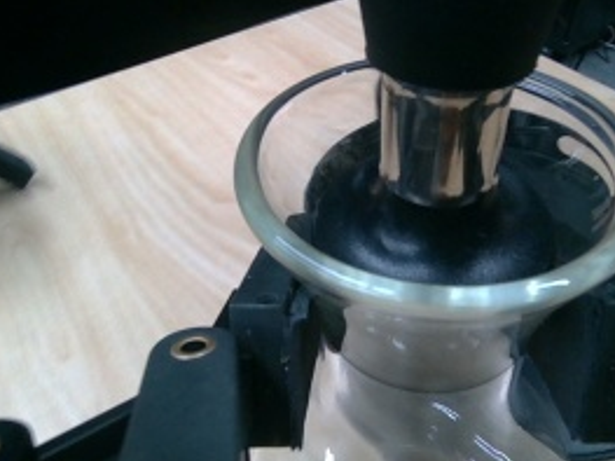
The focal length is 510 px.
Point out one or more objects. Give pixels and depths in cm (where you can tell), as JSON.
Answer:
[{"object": "silvery collar", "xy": [436, 150], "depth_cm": 6.5}, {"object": "clear glass flask", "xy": [429, 408]}]

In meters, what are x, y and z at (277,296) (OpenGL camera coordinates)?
(-0.004, -0.010, -0.076)

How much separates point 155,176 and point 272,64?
0.17 metres

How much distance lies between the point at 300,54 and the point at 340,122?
429 mm

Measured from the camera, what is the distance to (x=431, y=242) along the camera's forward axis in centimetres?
7.1

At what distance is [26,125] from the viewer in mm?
440

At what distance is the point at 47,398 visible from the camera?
274 millimetres

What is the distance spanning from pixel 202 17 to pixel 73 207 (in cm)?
53.2

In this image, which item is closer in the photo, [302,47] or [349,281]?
[349,281]

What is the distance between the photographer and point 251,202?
74 millimetres

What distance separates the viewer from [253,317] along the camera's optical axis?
7.4cm

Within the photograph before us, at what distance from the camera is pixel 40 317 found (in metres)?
0.31

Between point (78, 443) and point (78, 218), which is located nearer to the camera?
point (78, 443)

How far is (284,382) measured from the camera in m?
0.08

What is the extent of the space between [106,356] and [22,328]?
0.06 m

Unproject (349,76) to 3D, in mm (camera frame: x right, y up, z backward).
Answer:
(8, 28, -91)

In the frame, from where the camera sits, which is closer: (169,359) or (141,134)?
(169,359)

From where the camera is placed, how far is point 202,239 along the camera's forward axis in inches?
13.34
